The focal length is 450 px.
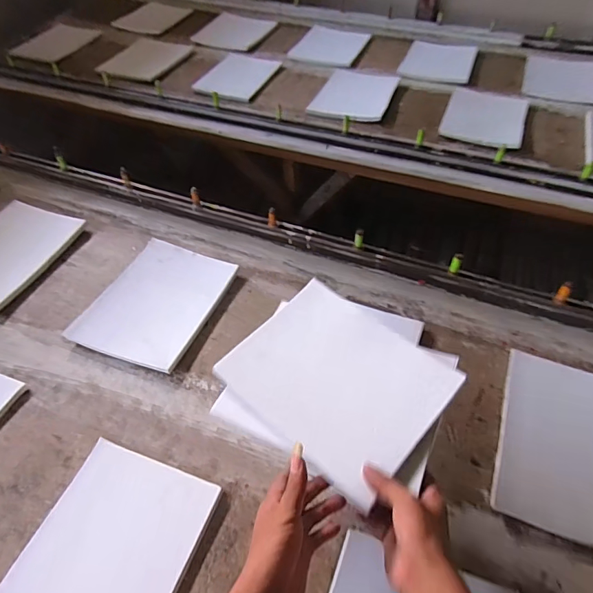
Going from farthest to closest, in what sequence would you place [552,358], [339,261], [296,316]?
[339,261] > [552,358] > [296,316]

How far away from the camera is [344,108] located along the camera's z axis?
1215 millimetres

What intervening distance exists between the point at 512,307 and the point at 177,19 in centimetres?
150.0

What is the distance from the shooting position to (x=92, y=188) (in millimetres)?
1048

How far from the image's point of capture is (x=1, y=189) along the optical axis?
3.398 feet

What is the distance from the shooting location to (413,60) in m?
1.35

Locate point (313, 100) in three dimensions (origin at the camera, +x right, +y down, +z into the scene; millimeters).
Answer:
(47, -545, 1248)

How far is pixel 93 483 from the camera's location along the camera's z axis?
621 mm

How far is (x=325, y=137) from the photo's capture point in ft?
3.72

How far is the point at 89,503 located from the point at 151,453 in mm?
99

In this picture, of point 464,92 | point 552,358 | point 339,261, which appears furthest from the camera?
point 464,92

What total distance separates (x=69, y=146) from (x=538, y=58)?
1.46 metres

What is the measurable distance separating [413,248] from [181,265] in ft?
2.74

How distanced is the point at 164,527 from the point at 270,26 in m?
1.52

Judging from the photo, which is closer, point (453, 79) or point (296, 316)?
point (296, 316)

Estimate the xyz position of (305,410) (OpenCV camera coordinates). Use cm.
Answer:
(1.1, 14.7, 57.9)

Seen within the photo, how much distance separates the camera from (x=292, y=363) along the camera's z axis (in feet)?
2.03

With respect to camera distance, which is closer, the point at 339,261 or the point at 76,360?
the point at 76,360

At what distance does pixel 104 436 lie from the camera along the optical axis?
2.224 feet

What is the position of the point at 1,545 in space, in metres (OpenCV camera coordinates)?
(-0.385, 0.325, 0.584)

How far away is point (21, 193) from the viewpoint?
1.04 metres

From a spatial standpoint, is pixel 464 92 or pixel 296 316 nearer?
pixel 296 316

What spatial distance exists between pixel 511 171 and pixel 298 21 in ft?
3.14
